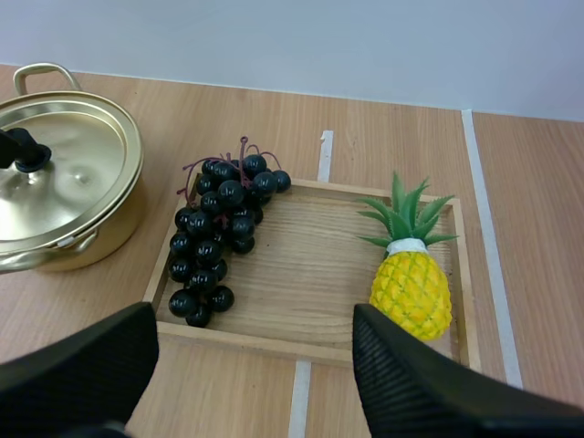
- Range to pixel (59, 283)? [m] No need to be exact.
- 0.31 m
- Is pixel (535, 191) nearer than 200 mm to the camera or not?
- nope
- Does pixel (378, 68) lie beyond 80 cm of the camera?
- nope
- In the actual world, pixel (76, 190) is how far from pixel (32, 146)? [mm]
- 45 mm
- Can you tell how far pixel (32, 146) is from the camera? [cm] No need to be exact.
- 27 cm
